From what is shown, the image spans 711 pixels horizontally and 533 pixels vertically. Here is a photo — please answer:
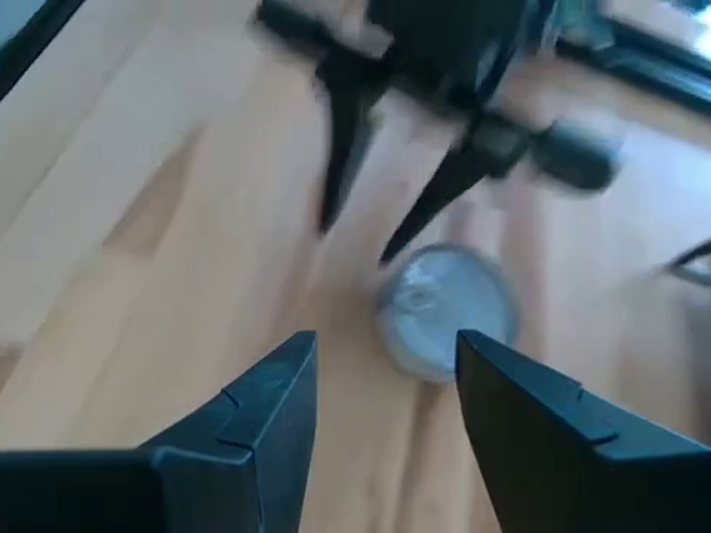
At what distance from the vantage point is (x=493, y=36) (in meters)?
0.177

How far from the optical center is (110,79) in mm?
341

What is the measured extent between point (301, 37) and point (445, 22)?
73 millimetres

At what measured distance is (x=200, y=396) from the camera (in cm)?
26.8

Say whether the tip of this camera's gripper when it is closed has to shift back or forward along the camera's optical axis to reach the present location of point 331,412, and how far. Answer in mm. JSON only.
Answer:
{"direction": "forward", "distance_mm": 174}

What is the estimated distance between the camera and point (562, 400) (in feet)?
0.237

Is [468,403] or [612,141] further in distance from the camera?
[612,141]

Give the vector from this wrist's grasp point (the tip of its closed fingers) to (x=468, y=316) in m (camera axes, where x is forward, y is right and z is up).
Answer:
(0.183, 0.059, -0.011)

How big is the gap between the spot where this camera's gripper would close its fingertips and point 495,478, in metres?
0.034

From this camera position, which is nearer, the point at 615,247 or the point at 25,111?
the point at 25,111

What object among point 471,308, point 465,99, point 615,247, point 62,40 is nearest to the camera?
point 465,99

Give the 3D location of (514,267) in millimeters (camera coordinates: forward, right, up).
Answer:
(364, 120, -1)

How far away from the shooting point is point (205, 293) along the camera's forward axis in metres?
0.293

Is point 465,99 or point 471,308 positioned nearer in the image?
point 465,99

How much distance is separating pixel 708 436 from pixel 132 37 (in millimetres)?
517

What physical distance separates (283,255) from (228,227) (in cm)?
4.1

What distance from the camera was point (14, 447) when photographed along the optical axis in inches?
9.24

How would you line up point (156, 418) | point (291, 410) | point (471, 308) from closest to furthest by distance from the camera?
point (291, 410)
point (156, 418)
point (471, 308)

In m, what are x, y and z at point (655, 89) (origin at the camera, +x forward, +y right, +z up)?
(0.505, 0.314, 0.185)

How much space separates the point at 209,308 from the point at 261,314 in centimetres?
3.1

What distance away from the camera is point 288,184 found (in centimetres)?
34.2

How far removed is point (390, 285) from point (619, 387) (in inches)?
7.20

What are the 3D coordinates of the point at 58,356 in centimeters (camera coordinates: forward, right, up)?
(25.7, -16.1, -4.9)

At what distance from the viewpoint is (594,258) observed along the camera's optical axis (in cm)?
38.9

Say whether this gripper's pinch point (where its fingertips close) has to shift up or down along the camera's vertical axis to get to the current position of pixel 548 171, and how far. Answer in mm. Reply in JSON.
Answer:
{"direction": "up", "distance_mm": 59}

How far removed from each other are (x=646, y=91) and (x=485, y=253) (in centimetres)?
30.9

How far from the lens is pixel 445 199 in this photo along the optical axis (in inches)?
9.11
